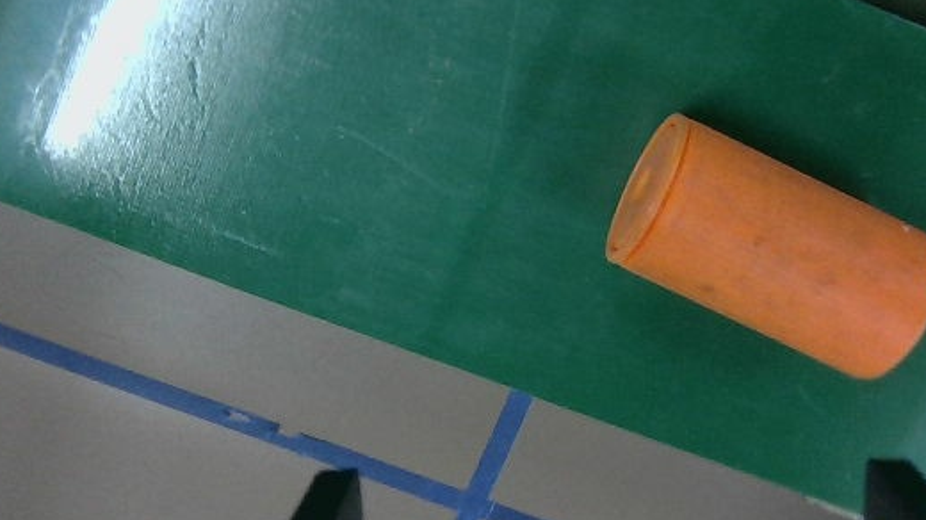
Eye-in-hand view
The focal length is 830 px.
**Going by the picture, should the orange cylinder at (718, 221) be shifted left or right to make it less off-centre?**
Left

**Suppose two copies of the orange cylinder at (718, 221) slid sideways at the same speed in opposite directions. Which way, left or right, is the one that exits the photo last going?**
Left

